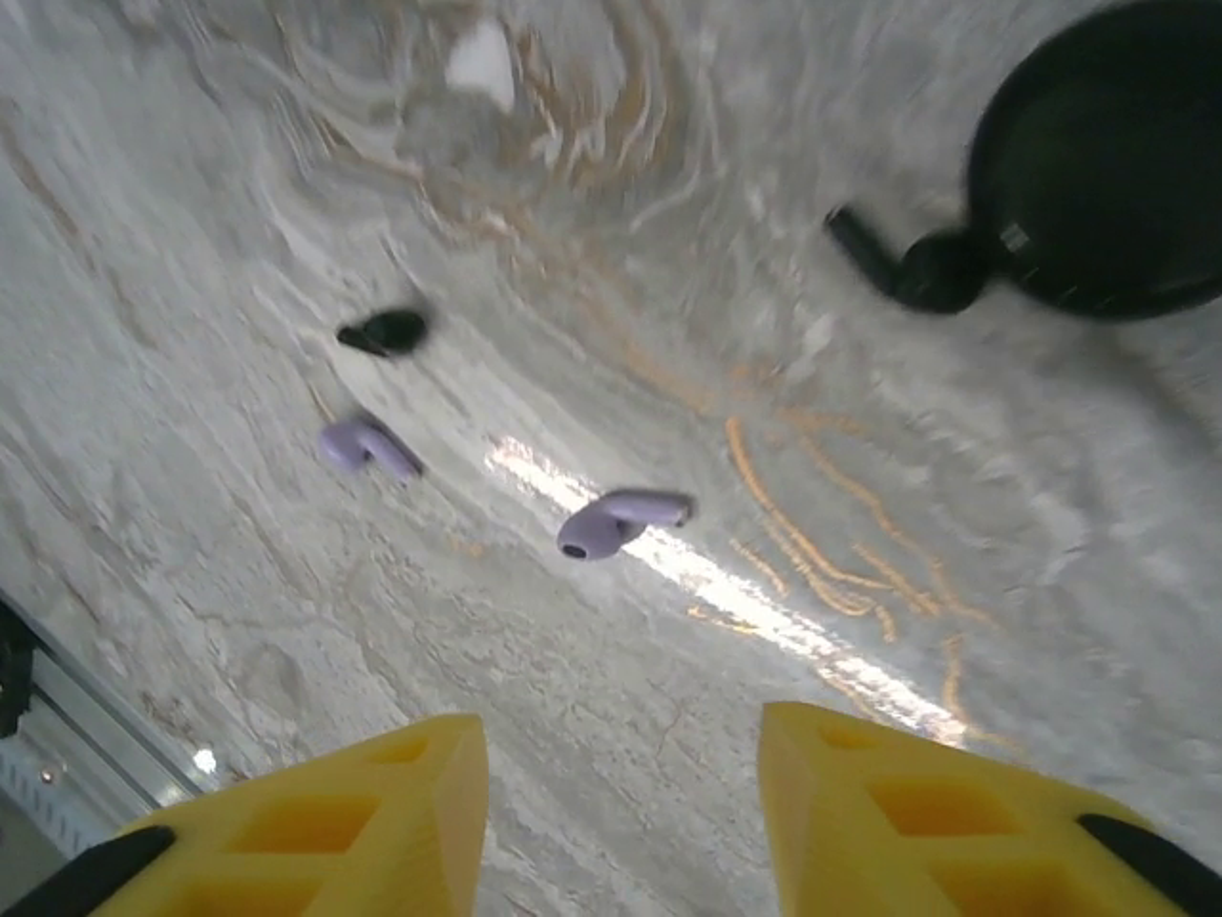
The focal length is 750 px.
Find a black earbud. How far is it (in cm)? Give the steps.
Position in the image: (386, 333)
Edges: (379, 311), (388, 358)
Size in pixels = √((388 − 379)² + (358 − 311)²) = 48 px
Physical size ≈ 1.3 cm
Distance from the camera = focal length × physical size / size in pixels = 750 × 1.3 / 48 = 20.3 cm
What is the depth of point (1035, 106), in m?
0.12
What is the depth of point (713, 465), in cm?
17.6
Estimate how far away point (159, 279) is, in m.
0.25
